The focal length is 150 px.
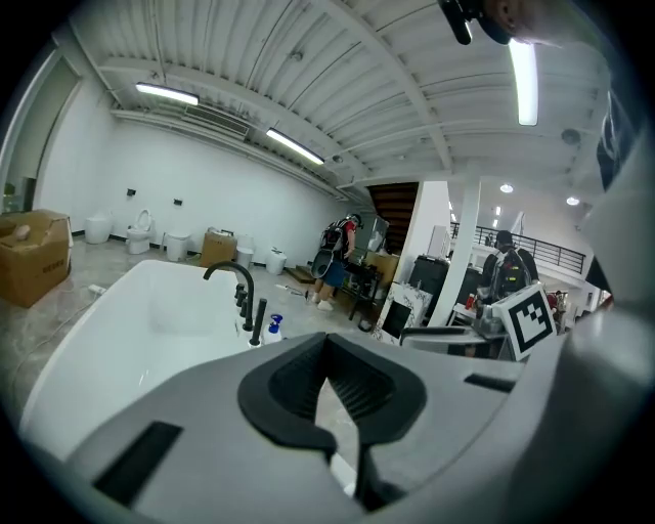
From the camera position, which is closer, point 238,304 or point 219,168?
point 238,304

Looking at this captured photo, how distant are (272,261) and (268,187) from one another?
176.0cm

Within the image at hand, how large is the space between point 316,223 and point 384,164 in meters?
2.427

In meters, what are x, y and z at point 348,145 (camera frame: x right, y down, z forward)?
(0.386, -2.045, 2.386)

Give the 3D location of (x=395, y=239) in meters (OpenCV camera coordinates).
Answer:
(1.992, -0.571, 4.240)

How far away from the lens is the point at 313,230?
443.5cm

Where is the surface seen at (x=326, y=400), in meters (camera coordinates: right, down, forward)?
(0.001, 1.034, 0.895)

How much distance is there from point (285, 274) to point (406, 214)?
10.942 feet

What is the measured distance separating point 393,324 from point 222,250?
9.572 feet

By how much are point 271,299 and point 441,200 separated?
422.6 centimetres

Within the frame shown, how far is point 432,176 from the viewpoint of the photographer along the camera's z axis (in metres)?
2.084

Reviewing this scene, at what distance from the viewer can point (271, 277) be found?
3.169m

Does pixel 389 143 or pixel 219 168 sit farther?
pixel 219 168

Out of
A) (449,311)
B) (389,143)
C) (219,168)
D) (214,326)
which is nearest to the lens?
(214,326)

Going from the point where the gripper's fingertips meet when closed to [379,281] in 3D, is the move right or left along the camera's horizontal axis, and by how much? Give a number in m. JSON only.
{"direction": "right", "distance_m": 0.839}

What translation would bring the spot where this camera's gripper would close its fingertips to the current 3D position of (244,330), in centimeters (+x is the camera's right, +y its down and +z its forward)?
(-34.7, 23.6, 44.5)

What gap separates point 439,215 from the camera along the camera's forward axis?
10.383 ft

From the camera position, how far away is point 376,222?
3092 millimetres

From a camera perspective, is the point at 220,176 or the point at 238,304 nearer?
the point at 238,304

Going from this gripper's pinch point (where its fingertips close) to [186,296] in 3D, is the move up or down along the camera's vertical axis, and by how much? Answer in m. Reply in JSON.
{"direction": "down", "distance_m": 0.200}

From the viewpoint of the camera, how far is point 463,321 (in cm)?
148.9

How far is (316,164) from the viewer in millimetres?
3372

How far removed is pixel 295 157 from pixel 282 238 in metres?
2.064

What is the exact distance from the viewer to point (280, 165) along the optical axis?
118.75 inches

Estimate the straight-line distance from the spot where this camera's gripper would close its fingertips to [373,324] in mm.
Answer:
2406

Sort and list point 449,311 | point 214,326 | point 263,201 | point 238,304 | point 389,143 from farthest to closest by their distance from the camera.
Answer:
point 263,201
point 389,143
point 449,311
point 214,326
point 238,304

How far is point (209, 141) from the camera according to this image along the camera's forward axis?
2.173m
